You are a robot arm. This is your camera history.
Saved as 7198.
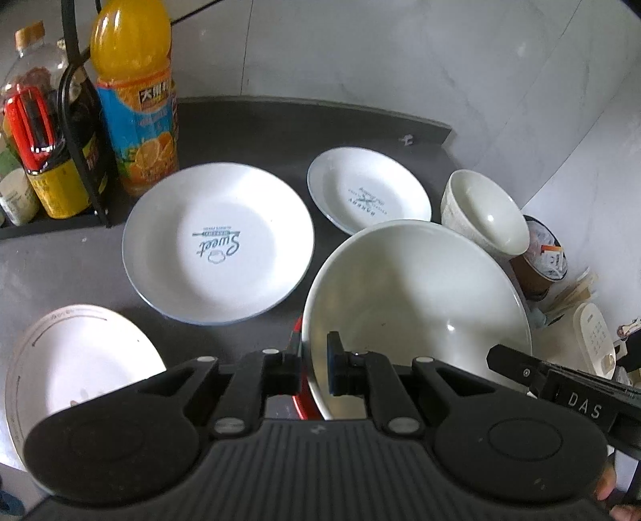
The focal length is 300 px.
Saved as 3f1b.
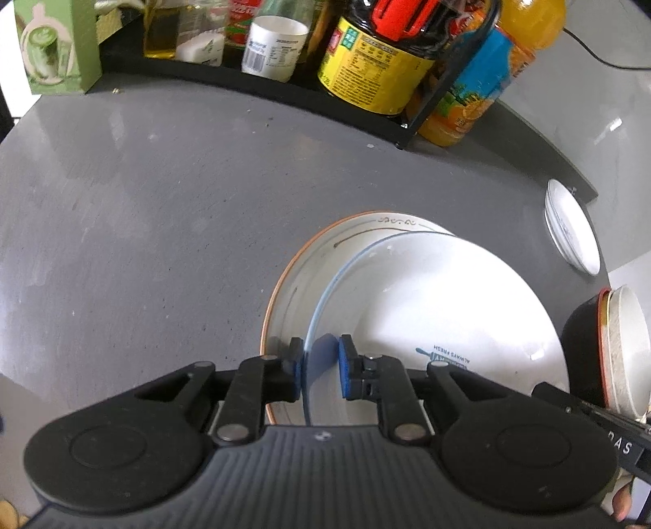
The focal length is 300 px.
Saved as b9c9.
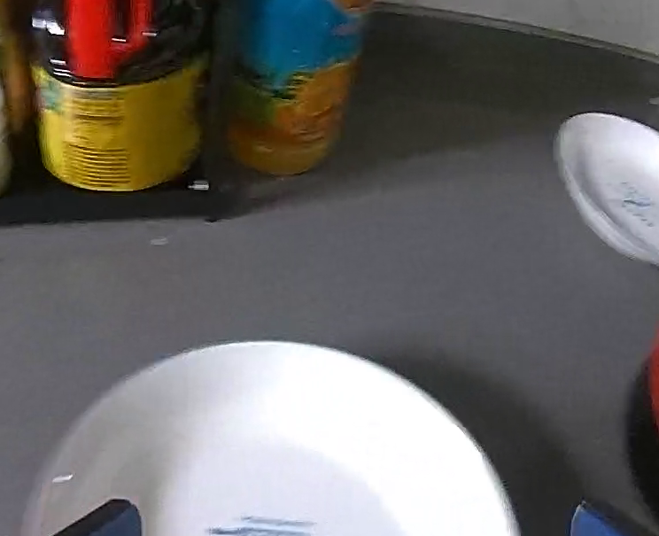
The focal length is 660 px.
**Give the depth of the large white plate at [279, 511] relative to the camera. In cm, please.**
It's 30.0 cm away.

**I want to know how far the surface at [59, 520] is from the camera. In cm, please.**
About 25.6 cm.

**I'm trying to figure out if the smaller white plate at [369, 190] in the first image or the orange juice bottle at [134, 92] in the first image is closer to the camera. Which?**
The orange juice bottle is closer to the camera.

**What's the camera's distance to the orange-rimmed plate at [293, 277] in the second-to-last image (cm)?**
Somewhere near 16.8 cm.

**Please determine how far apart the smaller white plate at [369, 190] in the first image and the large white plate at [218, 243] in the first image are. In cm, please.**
I'd say 23.3 cm.

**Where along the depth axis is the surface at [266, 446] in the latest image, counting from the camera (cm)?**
Roughly 31.8 cm from the viewpoint.

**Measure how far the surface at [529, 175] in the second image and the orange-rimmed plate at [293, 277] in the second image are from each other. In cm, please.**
I get 49.8 cm.

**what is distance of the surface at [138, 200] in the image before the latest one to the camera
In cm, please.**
Depth: 18.8 cm.

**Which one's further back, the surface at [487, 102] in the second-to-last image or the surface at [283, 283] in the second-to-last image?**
The more distant is the surface at [487, 102] in the second-to-last image.

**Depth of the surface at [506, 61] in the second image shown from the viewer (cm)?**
The depth is 20.7 cm.

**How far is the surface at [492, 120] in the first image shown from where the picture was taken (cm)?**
About 55.0 cm.

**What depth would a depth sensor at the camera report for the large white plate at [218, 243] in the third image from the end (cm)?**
Close to 33.2 cm.

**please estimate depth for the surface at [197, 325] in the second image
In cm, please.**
Depth: 17.3 cm.

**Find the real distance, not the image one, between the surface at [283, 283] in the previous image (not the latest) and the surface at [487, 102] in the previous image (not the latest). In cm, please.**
Roughly 29.9 cm in a straight line.

